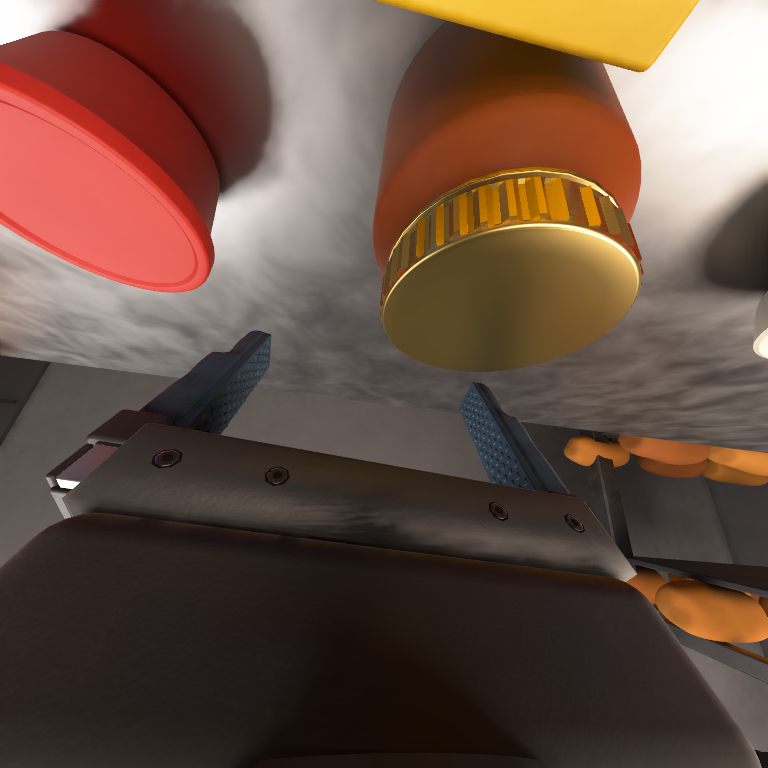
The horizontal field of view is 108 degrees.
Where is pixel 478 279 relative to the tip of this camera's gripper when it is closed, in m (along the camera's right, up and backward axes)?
(0.030, 0.022, 0.081)

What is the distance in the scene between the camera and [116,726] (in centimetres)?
2.7

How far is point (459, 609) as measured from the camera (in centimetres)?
4.4

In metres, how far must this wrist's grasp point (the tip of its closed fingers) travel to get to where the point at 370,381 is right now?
0.257

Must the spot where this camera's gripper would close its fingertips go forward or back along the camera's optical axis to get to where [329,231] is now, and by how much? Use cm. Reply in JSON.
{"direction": "forward", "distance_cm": 2.5}

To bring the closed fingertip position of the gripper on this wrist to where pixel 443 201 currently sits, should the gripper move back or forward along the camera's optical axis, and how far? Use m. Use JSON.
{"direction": "back", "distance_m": 0.082}

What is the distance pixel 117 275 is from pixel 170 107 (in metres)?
0.089

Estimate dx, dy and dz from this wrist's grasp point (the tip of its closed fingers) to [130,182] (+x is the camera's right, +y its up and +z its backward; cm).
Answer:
(-9.0, 7.1, 4.9)

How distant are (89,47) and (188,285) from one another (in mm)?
88

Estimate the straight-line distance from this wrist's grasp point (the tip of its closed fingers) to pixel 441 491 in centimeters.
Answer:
9.5

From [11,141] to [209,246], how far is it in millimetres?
60

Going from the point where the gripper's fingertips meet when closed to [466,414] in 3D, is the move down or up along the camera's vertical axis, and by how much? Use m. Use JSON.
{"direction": "down", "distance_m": 0.023}

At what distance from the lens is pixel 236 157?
0.141 m

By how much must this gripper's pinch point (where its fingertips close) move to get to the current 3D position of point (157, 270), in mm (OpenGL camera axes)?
(-116, 56, 5)

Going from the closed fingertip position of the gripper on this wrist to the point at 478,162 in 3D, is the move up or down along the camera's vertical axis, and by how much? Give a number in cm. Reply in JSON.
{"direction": "up", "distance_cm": 5.0}

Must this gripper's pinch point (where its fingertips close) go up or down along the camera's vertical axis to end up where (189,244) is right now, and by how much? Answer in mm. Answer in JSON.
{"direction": "up", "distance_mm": 60}

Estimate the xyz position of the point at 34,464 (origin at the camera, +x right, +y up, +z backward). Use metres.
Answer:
(-1.680, -0.387, -1.319)

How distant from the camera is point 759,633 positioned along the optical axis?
690 mm

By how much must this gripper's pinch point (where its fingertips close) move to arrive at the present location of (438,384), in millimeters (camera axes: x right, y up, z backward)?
(85, -6, -245)

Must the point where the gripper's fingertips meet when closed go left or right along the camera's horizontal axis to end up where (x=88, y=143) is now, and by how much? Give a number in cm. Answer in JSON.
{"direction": "left", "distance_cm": 9.2}
